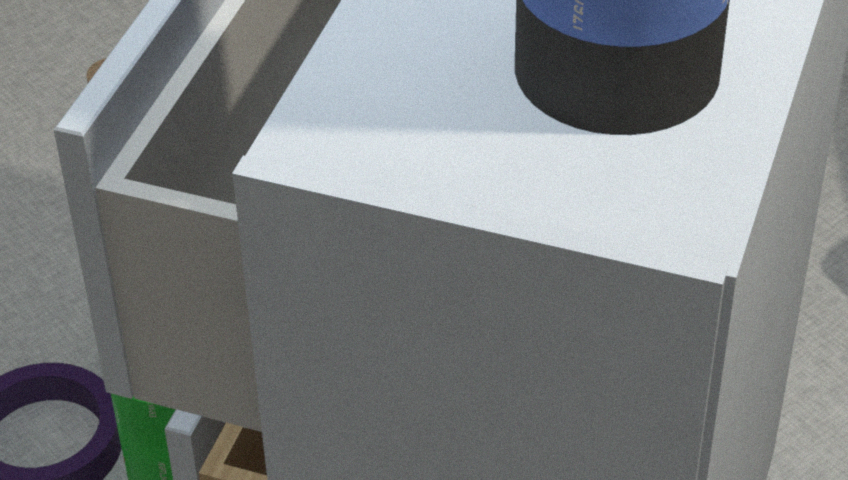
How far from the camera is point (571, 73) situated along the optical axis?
2.137 ft

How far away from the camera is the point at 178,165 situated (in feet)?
2.494

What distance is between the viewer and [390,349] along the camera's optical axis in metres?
0.687

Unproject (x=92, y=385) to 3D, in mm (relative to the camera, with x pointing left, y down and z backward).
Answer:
(214, 94, -1208)

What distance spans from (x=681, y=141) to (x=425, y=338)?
0.116 meters

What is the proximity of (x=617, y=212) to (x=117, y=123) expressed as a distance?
202 mm

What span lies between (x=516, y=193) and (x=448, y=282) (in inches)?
1.57

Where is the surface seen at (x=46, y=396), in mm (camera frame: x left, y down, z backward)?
(248, 103, -1228)

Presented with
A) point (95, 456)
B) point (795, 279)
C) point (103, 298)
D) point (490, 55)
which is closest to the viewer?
point (490, 55)

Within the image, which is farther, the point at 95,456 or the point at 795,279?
the point at 95,456

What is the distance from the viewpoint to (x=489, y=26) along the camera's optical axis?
710 millimetres

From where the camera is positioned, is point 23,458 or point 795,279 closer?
point 795,279

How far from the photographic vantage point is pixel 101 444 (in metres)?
1.172

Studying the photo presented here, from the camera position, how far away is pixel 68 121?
0.692m

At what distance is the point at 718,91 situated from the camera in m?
0.680

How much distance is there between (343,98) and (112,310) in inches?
5.66

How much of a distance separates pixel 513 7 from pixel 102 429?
0.561m

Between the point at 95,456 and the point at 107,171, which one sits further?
the point at 95,456

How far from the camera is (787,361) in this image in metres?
1.096

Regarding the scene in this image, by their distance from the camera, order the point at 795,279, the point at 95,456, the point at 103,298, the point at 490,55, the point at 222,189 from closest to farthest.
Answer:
1. the point at 490,55
2. the point at 103,298
3. the point at 222,189
4. the point at 795,279
5. the point at 95,456

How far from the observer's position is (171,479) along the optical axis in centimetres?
110.5

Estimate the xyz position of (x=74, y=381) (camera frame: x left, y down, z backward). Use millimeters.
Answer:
(226, 92, -1212)

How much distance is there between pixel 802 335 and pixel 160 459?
44.8 centimetres
